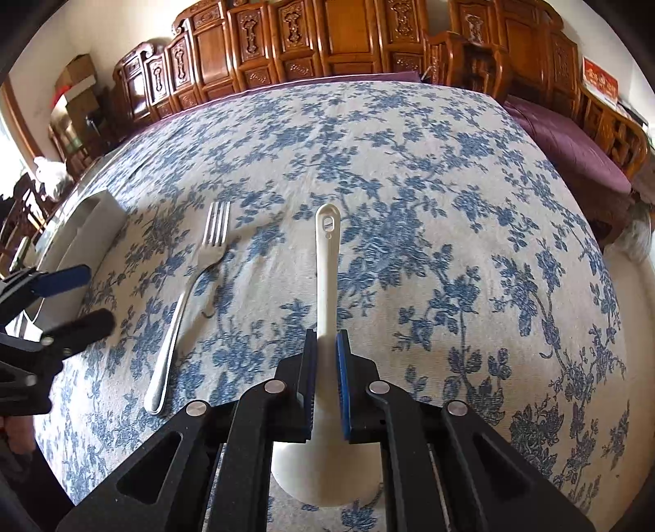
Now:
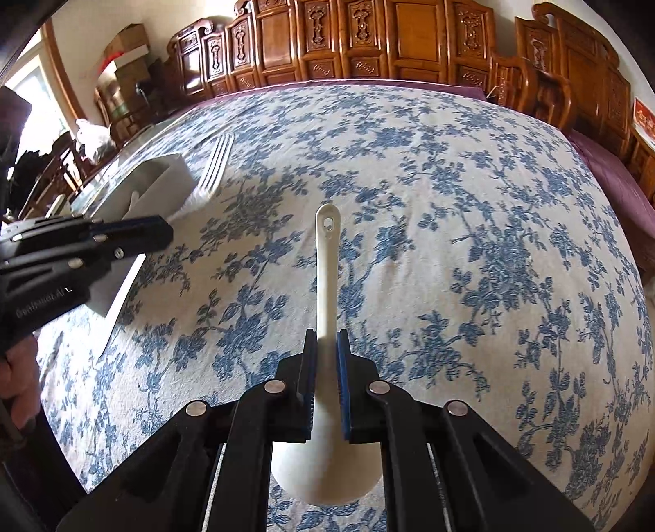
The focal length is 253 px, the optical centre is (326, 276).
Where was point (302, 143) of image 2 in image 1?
[210, 159]
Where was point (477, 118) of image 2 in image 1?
[390, 99]
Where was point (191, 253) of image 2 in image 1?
[118, 277]
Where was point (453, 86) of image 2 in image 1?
[385, 74]
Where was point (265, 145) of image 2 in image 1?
[181, 167]
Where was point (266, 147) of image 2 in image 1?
[182, 169]
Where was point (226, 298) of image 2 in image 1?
[139, 311]
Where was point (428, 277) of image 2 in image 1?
[294, 266]
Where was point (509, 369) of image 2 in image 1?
[386, 353]
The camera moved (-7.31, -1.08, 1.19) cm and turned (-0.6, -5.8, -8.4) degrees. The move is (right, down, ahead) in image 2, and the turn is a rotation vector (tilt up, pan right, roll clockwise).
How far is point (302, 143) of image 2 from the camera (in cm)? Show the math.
Same point in image 1: (210, 159)
Lens distortion: too large to triangulate
Estimated depth ≈ 29.8 cm
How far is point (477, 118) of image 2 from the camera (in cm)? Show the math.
Same point in image 1: (390, 99)
Lens distortion: too large to triangulate
Estimated depth ≈ 30.5 cm
